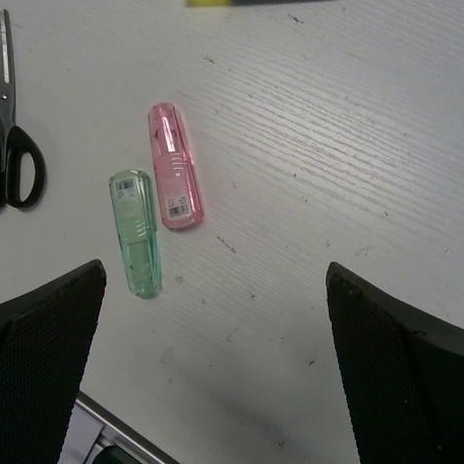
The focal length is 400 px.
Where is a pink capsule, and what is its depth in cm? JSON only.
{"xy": [180, 205], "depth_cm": 25.6}
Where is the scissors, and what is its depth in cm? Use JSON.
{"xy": [5, 143], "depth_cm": 29.5}
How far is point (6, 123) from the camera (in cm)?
29.8
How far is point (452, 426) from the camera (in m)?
0.065
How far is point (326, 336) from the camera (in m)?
0.246
